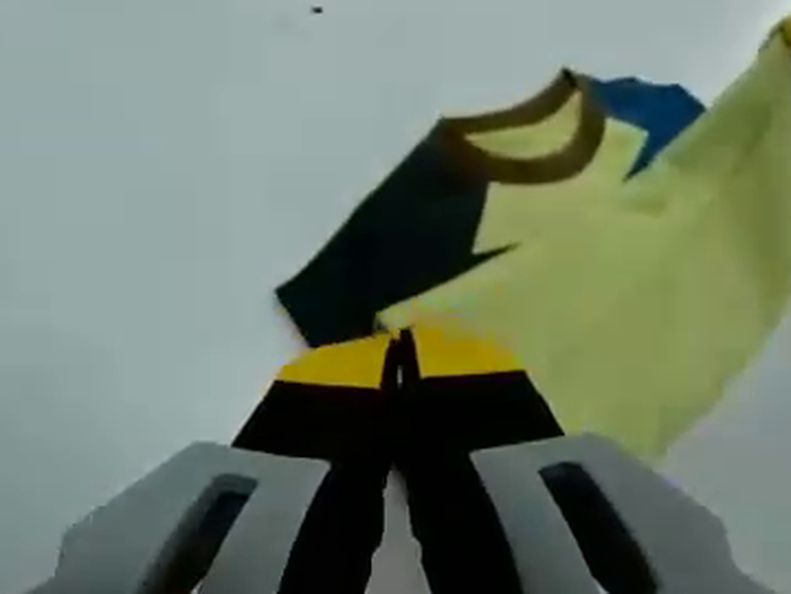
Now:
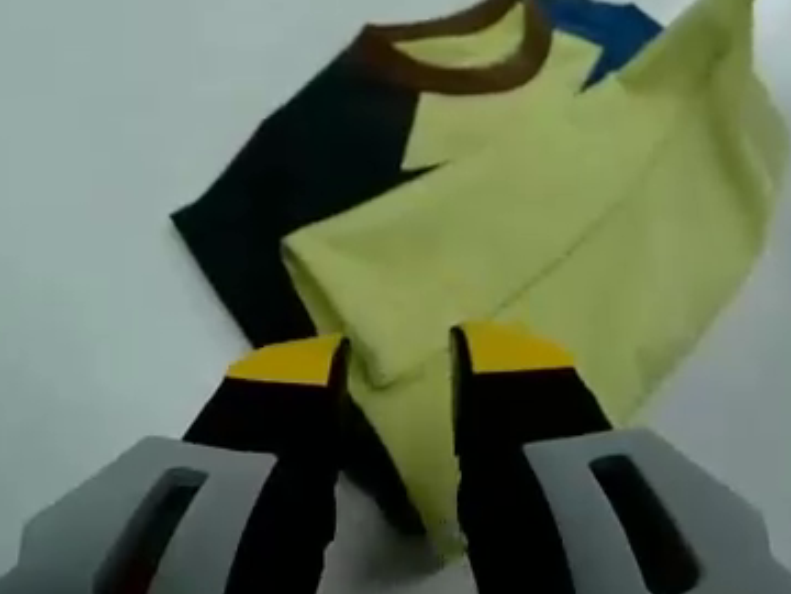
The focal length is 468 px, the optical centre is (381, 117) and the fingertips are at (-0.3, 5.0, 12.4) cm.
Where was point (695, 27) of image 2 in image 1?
[736, 106]
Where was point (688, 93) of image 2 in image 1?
[728, 171]
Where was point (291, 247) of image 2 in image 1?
[383, 322]
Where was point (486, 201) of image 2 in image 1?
[544, 281]
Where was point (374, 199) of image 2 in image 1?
[452, 279]
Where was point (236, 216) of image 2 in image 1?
[334, 293]
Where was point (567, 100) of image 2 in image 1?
[617, 185]
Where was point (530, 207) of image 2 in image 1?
[580, 285]
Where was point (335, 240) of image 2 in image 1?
[421, 317]
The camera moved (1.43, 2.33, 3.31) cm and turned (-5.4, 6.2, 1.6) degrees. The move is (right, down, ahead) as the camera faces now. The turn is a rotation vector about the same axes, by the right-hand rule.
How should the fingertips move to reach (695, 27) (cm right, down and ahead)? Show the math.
In image 1: (736, 106)
Lens distortion: too large to triangulate
Depth by eye ≈ 24.6 cm
Right of the camera ≈ 20.1 cm
Down from the camera ≈ -5.8 cm
From the fingertips = (right, down, depth) − fingertips = (20.1, -5.8, 24.6) − (-0.3, 5.0, 12.4) = (20.4, -10.8, 12.2) cm
Would the fingertips close on that exact spot? no
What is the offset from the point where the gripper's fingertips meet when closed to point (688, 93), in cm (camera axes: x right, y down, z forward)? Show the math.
In image 1: (728, 171)
Lens distortion: too large to triangulate
Depth by eye ≈ 26.3 cm
Right of the camera ≈ 20.5 cm
Down from the camera ≈ -1.6 cm
From the fingertips = (right, down, depth) − fingertips = (20.5, -1.6, 26.3) − (-0.3, 5.0, 12.4) = (20.8, -6.6, 13.9) cm
Would the fingertips close on that exact spot? no
